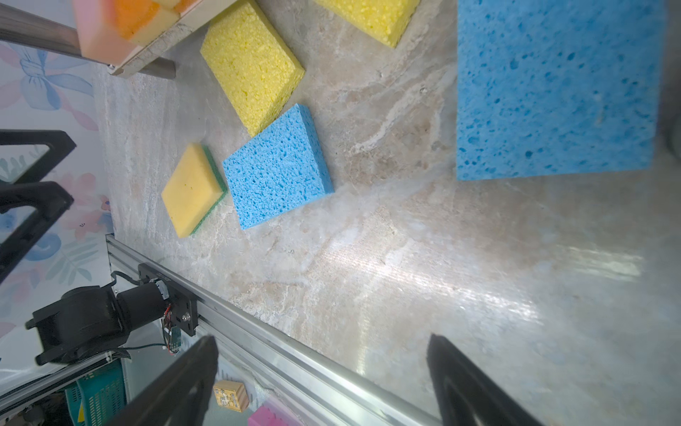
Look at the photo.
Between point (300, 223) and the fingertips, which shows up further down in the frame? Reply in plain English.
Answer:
In the frame, the fingertips appear further down.
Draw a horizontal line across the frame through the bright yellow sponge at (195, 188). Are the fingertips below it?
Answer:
Yes.
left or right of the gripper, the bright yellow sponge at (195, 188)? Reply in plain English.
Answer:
Hmm, left.
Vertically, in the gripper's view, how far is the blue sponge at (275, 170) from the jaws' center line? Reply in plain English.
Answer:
Shift 1.8 cm up to line up.
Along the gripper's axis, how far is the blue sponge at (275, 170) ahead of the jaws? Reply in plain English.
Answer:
About 16.3 cm.
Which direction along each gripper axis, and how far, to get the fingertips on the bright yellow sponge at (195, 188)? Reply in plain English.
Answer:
You'd move 16.9 cm left, 2.2 cm down and 22.1 cm forward.
